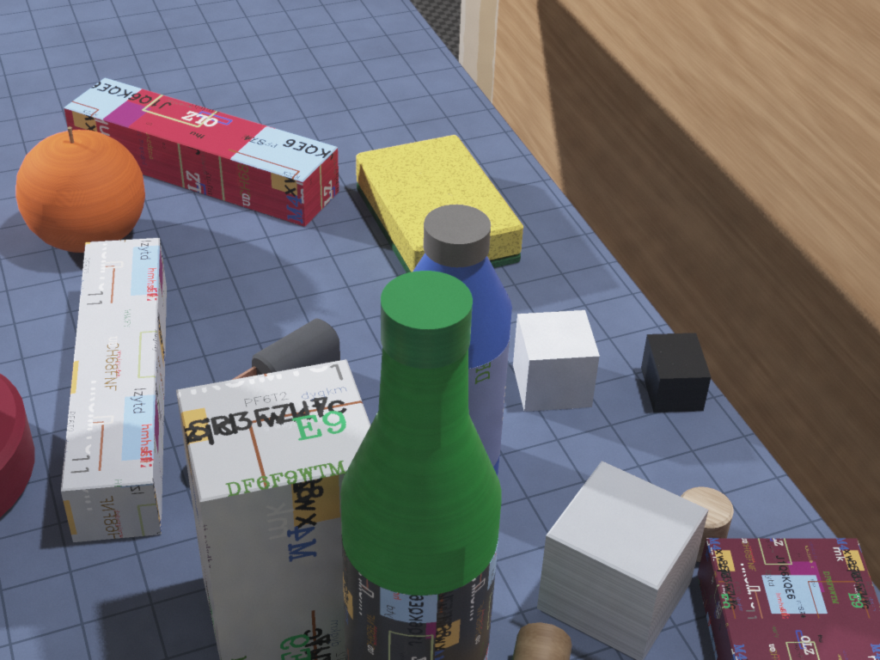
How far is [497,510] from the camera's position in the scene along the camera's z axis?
0.477m

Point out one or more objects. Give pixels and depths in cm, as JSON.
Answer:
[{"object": "cube", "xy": [620, 559], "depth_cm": 56.9}]

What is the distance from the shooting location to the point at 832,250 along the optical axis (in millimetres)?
1050

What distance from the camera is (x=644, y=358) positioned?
0.736m

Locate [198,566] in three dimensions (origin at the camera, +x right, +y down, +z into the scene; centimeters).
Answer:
(-11.6, 11.4, 62.8)

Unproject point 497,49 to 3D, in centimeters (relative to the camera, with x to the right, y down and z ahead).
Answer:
(7.1, -34.8, 161.3)

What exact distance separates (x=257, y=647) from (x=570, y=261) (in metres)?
0.351

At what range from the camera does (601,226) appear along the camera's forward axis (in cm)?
144.4

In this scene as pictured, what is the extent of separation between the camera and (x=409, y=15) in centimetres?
106.0

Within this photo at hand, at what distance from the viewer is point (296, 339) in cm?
70.2

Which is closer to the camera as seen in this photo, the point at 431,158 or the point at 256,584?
the point at 256,584

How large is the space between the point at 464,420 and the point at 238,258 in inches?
15.46

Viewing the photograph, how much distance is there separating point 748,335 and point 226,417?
768mm

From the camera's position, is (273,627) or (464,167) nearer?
(273,627)

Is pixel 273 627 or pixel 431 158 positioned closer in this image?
pixel 273 627

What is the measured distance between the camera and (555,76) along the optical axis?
147.0 centimetres

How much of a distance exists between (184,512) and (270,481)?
0.544 feet

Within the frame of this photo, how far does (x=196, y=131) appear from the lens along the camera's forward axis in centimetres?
85.3
